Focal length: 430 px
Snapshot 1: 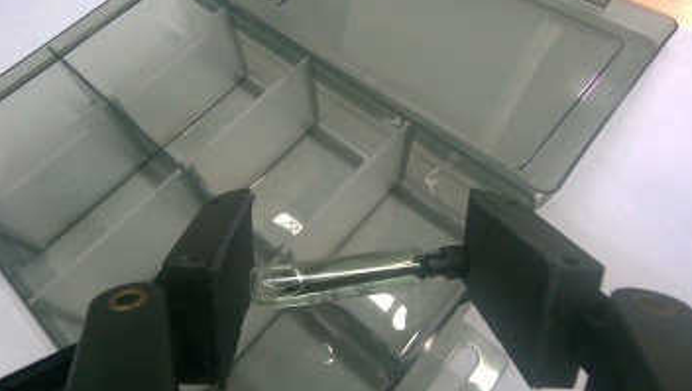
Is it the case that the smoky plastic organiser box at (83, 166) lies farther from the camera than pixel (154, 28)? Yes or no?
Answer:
No.
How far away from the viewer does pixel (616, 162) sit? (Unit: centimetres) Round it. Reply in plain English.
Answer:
The camera is 19 cm from pixel (616, 162).
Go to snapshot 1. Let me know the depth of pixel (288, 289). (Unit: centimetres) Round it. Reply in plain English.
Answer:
Pixel (288, 289) sits about 8 cm away.
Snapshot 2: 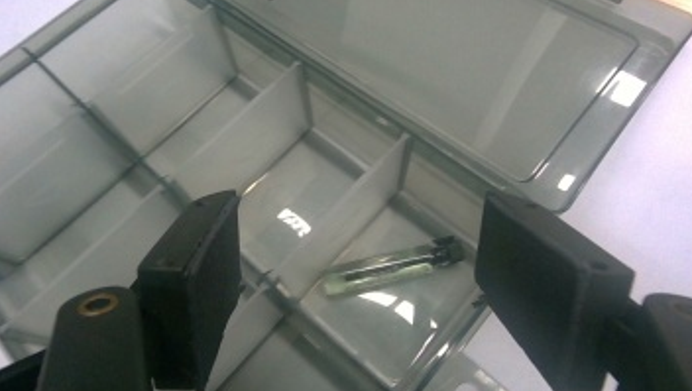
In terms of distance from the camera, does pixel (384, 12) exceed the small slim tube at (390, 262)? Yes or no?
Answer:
Yes.
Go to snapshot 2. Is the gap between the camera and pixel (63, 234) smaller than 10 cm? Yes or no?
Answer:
No.
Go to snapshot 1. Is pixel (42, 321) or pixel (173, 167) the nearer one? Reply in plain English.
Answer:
Closer: pixel (42, 321)
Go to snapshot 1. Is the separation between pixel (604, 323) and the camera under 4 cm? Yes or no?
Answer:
No.
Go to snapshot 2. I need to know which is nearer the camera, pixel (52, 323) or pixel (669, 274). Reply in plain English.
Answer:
Pixel (52, 323), I think.
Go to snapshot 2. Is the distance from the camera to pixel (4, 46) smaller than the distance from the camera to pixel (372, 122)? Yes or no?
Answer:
No.
